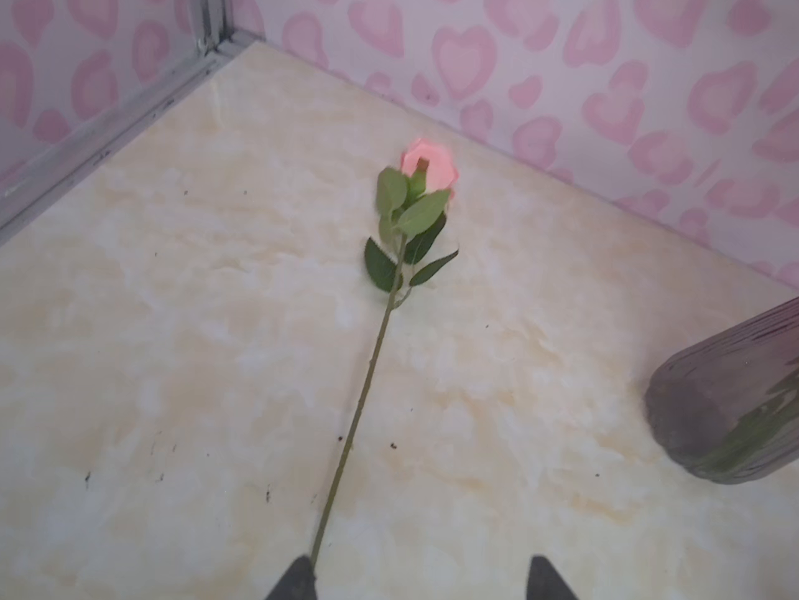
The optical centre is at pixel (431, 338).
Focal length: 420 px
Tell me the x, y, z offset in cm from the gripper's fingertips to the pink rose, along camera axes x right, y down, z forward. 2.1, -19.2, 28.5
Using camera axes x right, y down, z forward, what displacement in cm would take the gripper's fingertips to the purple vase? 23.6, -2.8, 17.0
